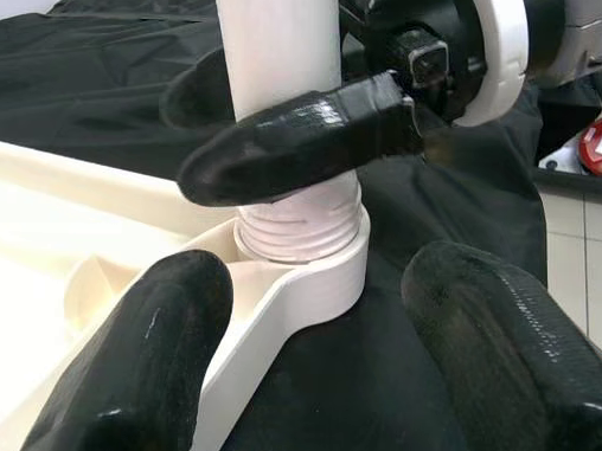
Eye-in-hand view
Q1. Farther one, the point at (371, 24) or the point at (431, 199)?
A1. the point at (431, 199)

Q2. From this vantage point, how far off is the point at (69, 168)?
A2. about 25.2 cm

Q3. Tell me the distance from the camera to the point at (42, 263).
A3. about 22.5 cm

Q4. Checking: how far is the point at (51, 66) from my camera right now?
A4. about 41.8 cm

Q5. Work out how far the point at (213, 292) is from the camera's viewpoint.
A5. about 9.0 cm

Q6. Give me the direct distance from the point at (514, 53) to the point at (69, 168).
A6. about 21.5 cm

